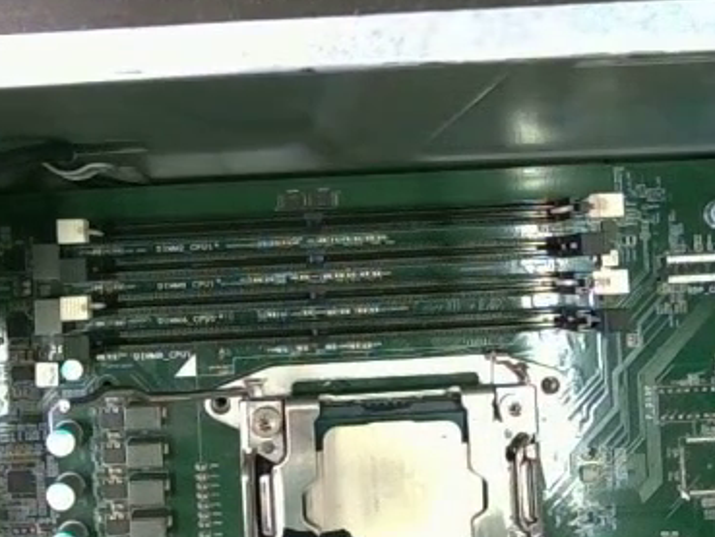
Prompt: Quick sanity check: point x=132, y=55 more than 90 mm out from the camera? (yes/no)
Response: No.

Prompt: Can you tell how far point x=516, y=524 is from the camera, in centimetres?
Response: Estimated at 22.0 cm.

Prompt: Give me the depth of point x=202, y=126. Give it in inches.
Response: I'd say 6.3 in.

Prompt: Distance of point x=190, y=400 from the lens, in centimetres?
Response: Depth: 21.1 cm.

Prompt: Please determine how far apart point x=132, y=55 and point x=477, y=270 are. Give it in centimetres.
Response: The distance is about 16.4 cm.

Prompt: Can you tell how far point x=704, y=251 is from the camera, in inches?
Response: Its depth is about 9.2 in.

